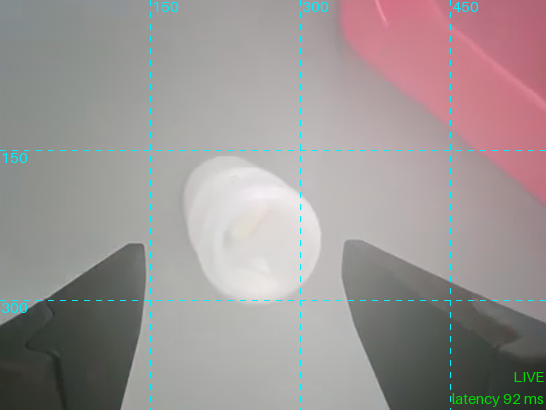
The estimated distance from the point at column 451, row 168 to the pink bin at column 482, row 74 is 3.6 centimeters.
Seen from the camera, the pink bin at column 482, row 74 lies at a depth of 15.2 centimeters.
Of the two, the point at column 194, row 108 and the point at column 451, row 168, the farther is the point at column 451, row 168.
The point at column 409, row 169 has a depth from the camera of 17.0 centimeters.
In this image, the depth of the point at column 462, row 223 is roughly 18.0 centimeters.
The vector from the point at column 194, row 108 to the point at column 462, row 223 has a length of 11.3 centimeters.
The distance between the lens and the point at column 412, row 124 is 16.5 centimeters.
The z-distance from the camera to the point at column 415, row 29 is 14.8 centimeters.
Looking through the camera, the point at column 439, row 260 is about 18.3 centimeters away.
